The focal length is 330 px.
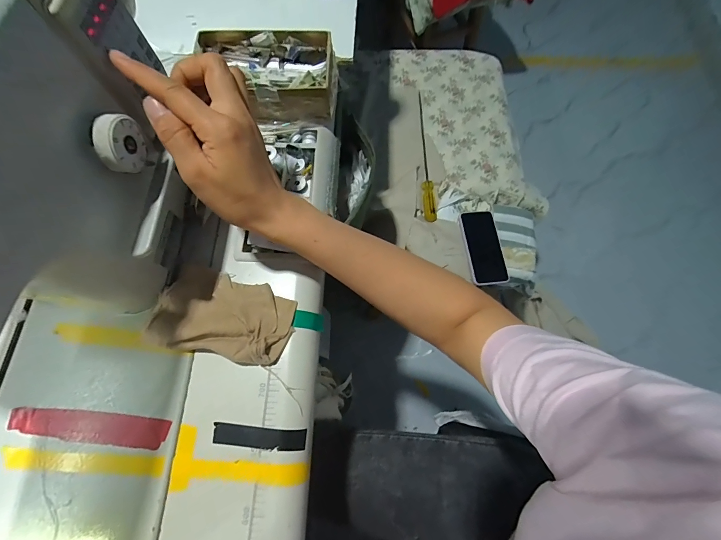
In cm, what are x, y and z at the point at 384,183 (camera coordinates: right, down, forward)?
(5.7, -20.3, 76.7)

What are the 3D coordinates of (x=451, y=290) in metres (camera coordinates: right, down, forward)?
(0.089, 0.020, 0.322)

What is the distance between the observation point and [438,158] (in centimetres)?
78.9

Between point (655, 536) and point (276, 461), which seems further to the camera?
point (276, 461)

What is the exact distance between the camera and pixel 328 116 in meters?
0.406

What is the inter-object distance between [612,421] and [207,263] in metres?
0.354

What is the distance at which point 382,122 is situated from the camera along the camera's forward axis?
0.822 metres

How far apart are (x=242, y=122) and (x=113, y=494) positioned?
0.333 meters

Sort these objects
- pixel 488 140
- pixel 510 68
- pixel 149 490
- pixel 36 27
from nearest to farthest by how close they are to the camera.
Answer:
pixel 36 27 → pixel 149 490 → pixel 488 140 → pixel 510 68

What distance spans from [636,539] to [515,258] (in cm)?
58.5

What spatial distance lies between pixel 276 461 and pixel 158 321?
17.2 centimetres

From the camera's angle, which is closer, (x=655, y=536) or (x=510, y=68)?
(x=655, y=536)

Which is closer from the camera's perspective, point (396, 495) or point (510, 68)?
point (396, 495)

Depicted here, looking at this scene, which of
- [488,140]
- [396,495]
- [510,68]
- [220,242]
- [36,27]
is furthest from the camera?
[510,68]

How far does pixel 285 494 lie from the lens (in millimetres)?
286

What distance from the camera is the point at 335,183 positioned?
15.95 inches

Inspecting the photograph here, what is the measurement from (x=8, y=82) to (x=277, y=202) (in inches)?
6.50

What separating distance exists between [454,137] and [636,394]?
758 millimetres

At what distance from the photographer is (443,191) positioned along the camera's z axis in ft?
2.419

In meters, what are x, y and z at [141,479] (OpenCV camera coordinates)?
(-0.191, 0.183, 0.285)

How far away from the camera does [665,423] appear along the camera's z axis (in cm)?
15.7

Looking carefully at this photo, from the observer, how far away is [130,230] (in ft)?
0.893

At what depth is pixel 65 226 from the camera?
8.71 inches
